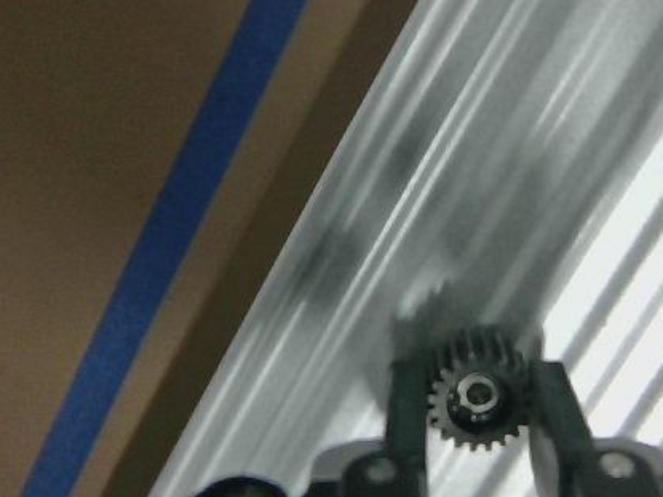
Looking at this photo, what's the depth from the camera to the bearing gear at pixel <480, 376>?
148 mm.
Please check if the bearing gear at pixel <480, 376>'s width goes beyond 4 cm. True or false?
False.
